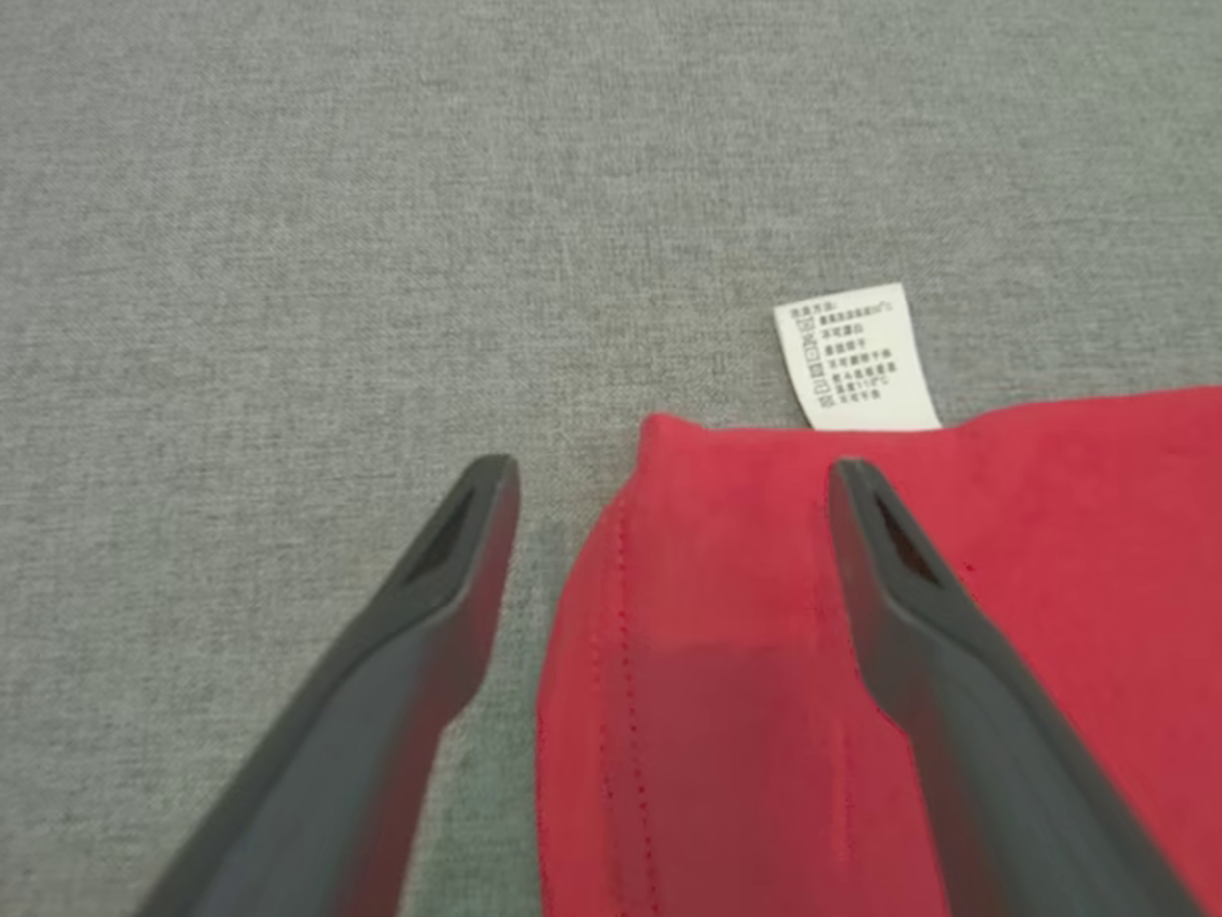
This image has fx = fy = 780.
Check whether the care label located at (x=853, y=355) measures more than 5.4 cm from side to side. Answer yes or no. no
